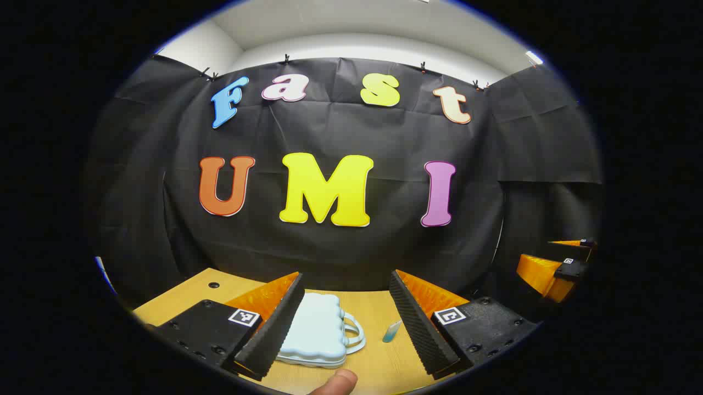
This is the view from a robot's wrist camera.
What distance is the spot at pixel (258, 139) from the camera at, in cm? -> about 58.5 cm
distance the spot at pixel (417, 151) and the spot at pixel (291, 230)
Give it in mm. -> about 574 mm
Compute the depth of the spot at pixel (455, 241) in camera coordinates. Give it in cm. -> about 62.6 cm
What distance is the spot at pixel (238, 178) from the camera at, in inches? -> about 22.8 in
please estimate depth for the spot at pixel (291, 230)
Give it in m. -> about 0.591 m
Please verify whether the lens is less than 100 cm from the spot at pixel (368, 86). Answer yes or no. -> yes
